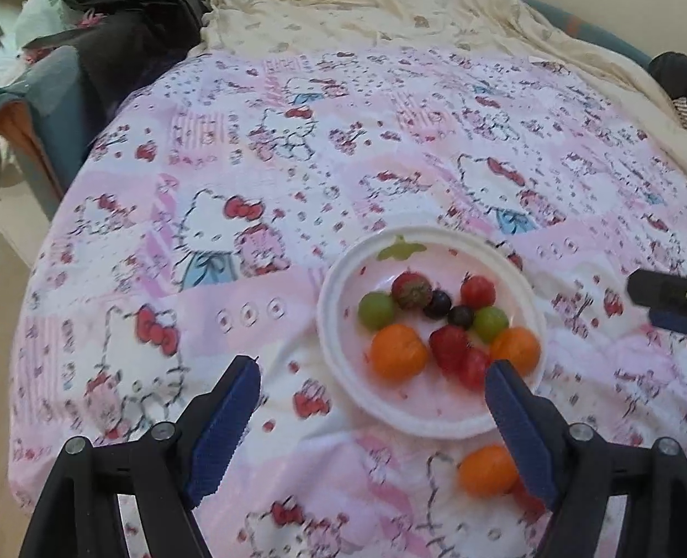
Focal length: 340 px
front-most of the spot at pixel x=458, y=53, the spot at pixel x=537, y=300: spot at pixel x=537, y=300
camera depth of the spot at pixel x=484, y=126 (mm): 455
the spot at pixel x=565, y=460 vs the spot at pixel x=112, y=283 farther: spot at pixel x=112, y=283
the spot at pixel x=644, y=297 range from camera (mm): 114
